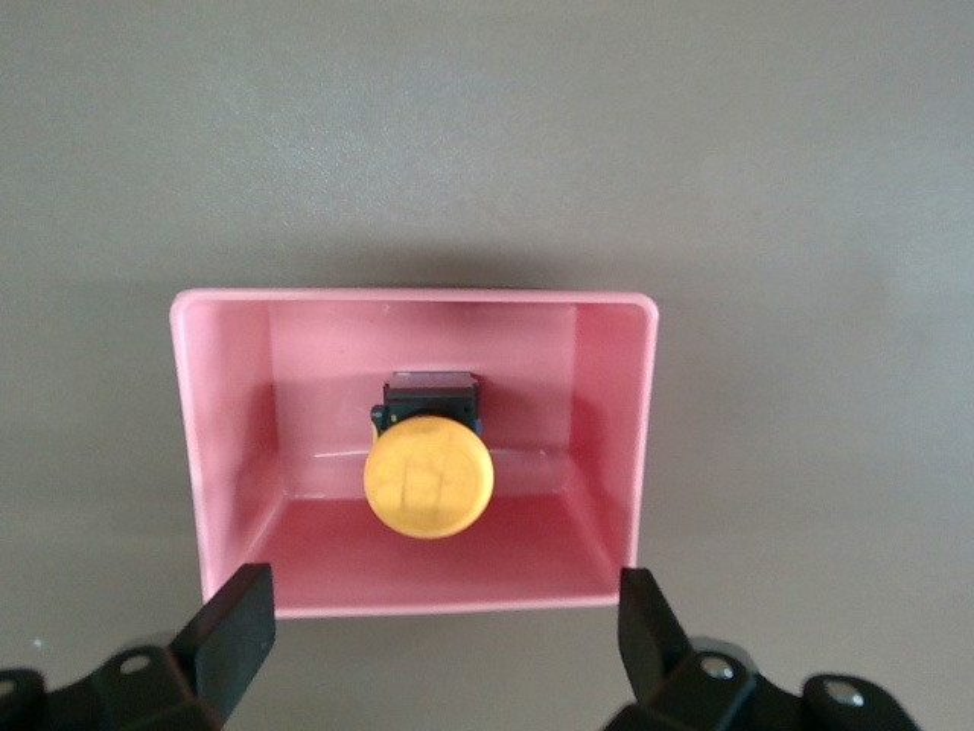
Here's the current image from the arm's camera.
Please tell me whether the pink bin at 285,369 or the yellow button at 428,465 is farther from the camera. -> The pink bin is more distant.
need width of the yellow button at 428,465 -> Close to 1.5 in.
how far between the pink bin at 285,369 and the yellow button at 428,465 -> About 4.0 in, straight-line.
